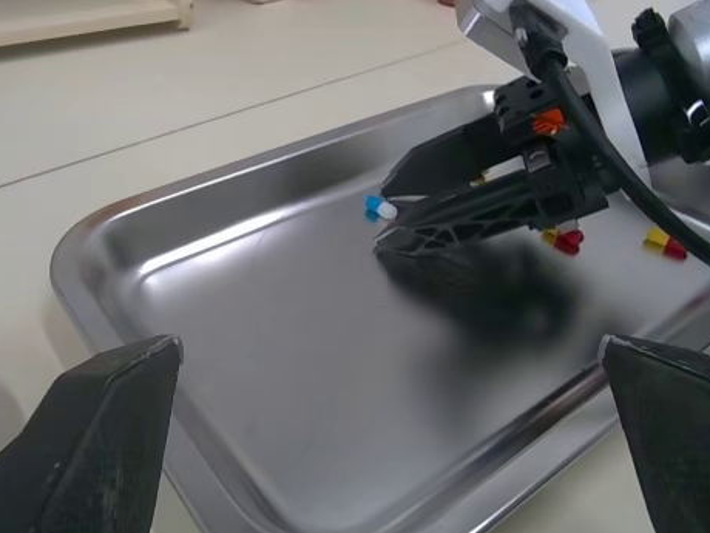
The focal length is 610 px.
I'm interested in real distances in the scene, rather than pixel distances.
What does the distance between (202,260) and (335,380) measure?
3.74 inches

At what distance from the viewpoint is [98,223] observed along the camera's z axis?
25.7 centimetres

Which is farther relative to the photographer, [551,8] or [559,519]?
[551,8]

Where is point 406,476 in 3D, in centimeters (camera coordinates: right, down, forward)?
(1.6, 6.6, 18.9)

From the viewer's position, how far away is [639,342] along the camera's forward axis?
3.80 inches

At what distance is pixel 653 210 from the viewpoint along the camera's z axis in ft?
0.671

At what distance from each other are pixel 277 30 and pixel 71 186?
0.276 meters

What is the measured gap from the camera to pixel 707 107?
23.0cm

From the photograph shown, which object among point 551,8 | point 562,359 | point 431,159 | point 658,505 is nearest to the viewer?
point 658,505

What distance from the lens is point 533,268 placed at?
0.905 feet

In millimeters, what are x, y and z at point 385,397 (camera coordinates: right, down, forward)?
(11, 47, 215)

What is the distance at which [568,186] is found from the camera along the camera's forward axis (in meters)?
0.232

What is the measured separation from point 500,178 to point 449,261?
49 mm

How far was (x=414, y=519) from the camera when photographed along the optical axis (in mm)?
173

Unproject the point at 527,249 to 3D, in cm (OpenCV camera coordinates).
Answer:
(8.1, -0.8, 28.8)

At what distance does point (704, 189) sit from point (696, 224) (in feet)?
0.061

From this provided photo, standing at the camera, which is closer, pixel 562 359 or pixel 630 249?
pixel 562 359

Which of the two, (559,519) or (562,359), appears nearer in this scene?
(559,519)

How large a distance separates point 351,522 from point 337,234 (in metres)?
0.151

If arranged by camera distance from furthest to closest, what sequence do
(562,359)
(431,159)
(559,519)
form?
(431,159), (562,359), (559,519)

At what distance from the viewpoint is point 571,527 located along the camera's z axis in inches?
6.95

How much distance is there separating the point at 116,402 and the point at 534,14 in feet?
0.614

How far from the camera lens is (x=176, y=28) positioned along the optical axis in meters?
0.534
